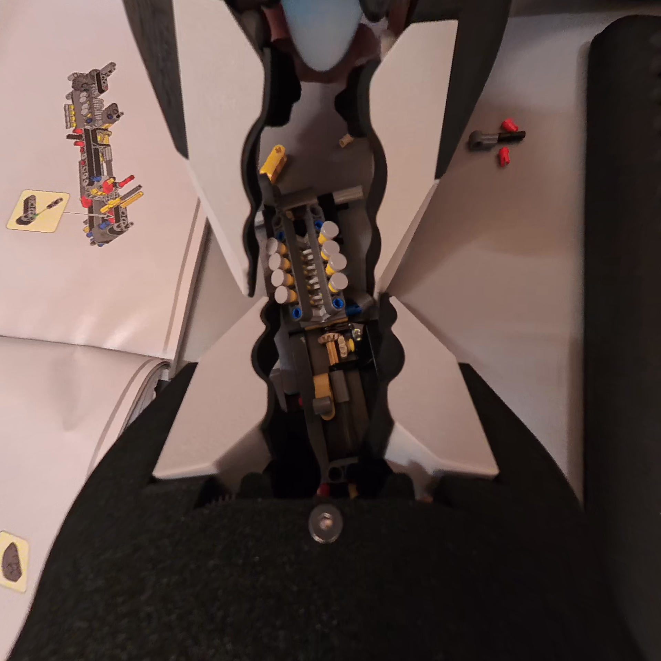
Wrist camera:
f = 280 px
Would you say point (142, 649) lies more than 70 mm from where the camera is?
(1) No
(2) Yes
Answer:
(1) No
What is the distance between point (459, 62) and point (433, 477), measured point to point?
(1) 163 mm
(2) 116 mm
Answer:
(2) 116 mm
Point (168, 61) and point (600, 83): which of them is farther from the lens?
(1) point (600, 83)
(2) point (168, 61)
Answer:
(1) point (600, 83)
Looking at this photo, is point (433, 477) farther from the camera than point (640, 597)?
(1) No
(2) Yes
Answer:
(1) No
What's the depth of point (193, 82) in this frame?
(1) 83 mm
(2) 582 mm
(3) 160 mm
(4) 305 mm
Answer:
(1) 83 mm
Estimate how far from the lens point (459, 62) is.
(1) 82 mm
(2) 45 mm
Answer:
(1) 82 mm
